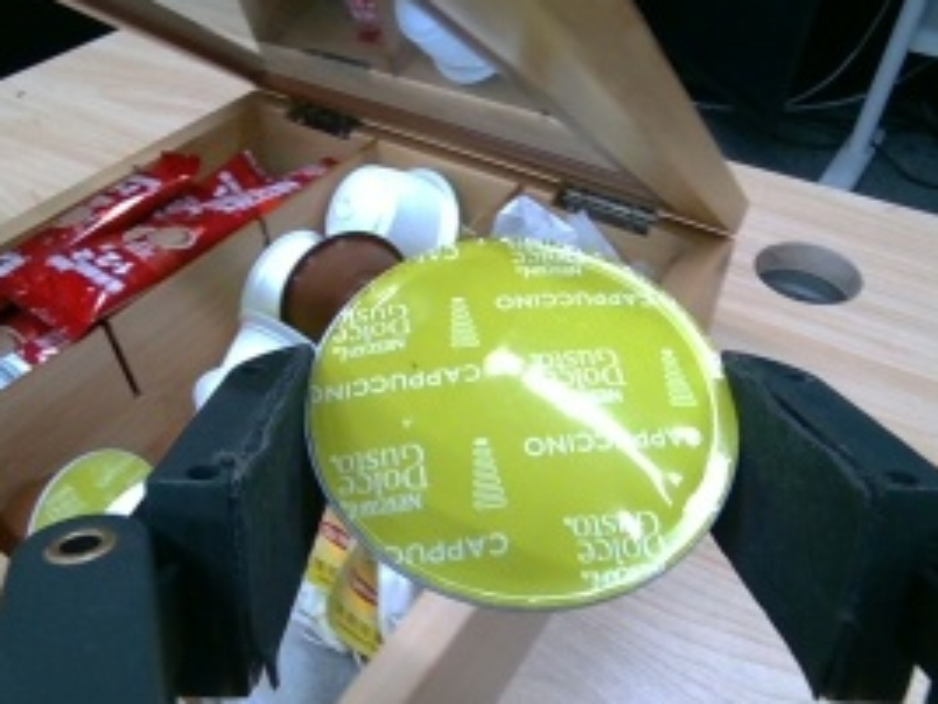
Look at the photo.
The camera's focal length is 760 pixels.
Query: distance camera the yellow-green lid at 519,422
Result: 3.2 inches
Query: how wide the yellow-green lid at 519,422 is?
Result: 1.9 inches
